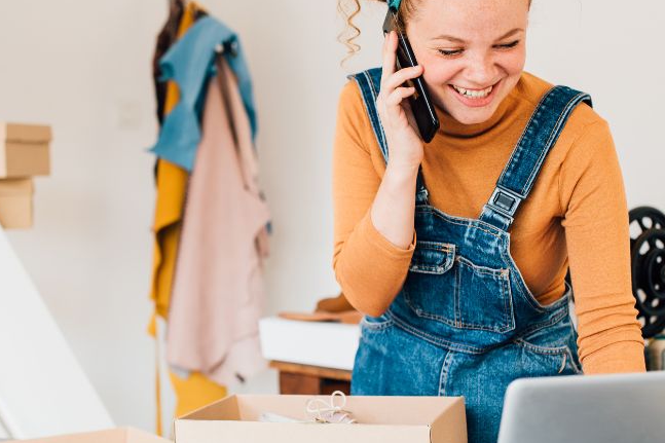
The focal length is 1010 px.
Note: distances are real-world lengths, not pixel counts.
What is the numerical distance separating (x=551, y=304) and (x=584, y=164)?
263 mm

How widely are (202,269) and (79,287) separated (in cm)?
51

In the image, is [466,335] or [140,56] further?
[140,56]

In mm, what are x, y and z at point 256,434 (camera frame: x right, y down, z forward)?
(-88, 246, 1146)

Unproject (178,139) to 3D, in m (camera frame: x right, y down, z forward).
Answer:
(-0.48, -0.26, 3.16)

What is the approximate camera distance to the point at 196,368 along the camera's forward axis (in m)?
3.27

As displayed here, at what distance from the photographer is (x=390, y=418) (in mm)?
1323

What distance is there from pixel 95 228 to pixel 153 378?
634 mm

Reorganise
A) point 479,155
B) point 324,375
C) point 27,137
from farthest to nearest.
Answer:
point 324,375, point 27,137, point 479,155

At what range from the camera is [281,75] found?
363 cm

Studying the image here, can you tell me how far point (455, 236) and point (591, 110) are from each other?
0.85 feet

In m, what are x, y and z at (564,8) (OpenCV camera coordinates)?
(0.66, -0.60, 2.92)

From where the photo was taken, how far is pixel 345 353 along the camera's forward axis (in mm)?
2574

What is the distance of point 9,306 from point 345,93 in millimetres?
939

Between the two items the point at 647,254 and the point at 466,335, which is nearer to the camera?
the point at 466,335

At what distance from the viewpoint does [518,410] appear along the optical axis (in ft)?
2.70

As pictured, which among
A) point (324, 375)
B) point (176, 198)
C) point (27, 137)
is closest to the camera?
point (27, 137)

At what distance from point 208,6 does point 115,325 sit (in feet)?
4.11

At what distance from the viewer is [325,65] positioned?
351 centimetres

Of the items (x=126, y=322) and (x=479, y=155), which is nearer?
(x=479, y=155)

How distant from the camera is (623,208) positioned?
4.56 feet

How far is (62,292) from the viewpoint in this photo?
3435 millimetres

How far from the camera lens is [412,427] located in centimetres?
110
